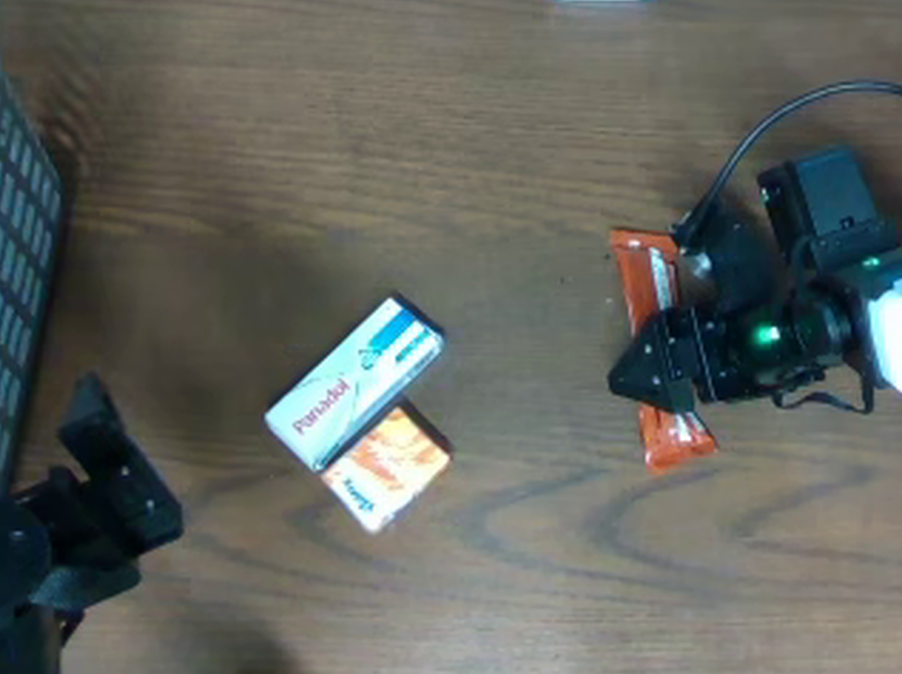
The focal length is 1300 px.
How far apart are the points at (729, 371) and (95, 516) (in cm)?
43.2
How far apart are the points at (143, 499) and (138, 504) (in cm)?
0.4
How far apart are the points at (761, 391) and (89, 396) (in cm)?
44.1
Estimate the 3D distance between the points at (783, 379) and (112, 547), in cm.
44.6
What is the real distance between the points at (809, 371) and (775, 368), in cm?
2.1
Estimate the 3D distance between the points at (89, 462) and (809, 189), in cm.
42.4
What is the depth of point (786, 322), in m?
0.793
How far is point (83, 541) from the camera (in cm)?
50.9
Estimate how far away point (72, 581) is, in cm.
52.0
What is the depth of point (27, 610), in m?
0.388
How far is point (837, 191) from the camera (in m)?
0.750
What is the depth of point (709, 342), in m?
0.819
